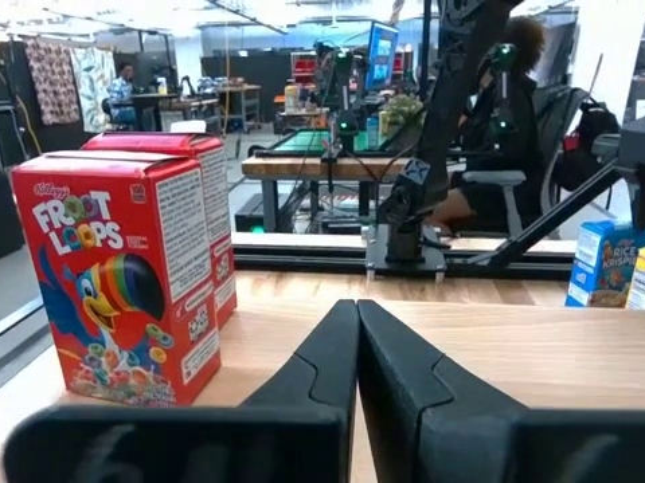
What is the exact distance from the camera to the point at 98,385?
216mm

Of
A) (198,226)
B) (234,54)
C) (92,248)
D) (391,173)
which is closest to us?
(92,248)

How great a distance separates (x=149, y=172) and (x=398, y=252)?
1.836 ft

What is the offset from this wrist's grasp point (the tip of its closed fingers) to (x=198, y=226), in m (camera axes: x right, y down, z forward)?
(-0.070, -0.027, 0.102)

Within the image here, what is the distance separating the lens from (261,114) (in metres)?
5.514

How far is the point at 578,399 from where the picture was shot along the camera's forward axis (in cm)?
21.4

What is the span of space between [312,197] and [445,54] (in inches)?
104.71

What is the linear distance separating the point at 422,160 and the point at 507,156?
4.600 ft

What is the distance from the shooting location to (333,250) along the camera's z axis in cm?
77.5

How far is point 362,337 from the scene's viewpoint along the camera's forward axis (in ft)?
0.278

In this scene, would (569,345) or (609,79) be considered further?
(609,79)

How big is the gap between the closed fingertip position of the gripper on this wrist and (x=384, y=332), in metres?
0.025

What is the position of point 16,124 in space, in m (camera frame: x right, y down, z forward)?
(-2.792, -1.074, 3.933)

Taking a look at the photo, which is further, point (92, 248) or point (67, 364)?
point (67, 364)

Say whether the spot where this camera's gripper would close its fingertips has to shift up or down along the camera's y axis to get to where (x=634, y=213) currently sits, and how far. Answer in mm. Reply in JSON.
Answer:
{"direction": "up", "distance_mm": 50}

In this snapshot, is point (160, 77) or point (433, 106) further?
point (160, 77)

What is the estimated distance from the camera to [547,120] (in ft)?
6.022

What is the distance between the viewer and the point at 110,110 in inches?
218.99

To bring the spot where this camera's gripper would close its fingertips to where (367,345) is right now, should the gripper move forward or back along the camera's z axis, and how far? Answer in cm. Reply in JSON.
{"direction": "back", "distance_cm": 2.5}

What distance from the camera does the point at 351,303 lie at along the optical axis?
0.102 meters

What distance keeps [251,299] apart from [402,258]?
16.59 inches

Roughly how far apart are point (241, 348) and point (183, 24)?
575.7 cm

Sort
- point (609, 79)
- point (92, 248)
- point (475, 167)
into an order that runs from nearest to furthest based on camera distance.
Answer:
point (92, 248)
point (475, 167)
point (609, 79)

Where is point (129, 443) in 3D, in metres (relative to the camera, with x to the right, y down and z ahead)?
(-0.016, 0.017, 0.035)

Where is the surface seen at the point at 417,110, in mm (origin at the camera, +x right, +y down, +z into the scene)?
(406, -561, 1870)

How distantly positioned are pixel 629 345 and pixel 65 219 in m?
0.311

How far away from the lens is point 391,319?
0.092 metres
